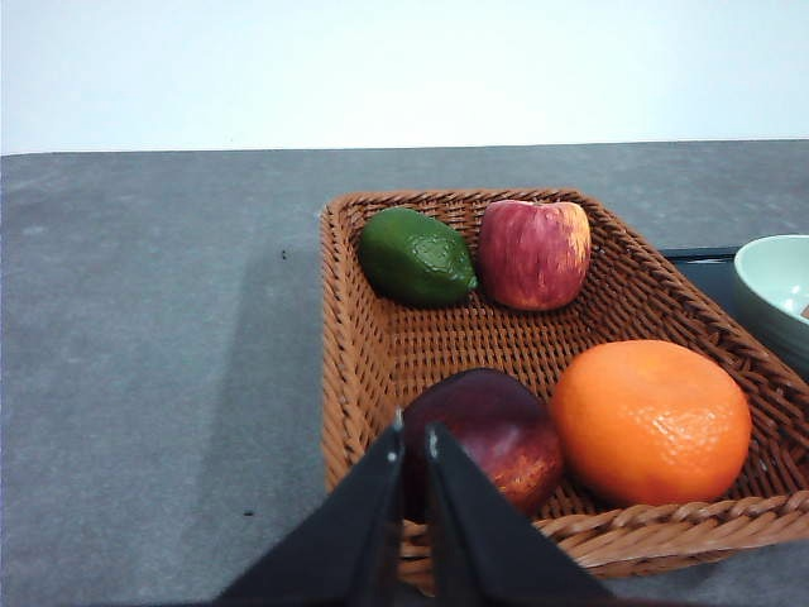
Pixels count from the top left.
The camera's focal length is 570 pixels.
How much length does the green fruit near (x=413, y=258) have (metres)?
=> 0.080 m.
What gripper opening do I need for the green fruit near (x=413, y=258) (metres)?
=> Just about 0.057 m.
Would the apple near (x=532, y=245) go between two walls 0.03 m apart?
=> No.
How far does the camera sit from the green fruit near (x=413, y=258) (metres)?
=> Around 0.352 m.
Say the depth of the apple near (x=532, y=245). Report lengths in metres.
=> Its depth is about 0.338 m.
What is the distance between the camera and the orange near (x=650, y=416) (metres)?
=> 0.215 m or so.
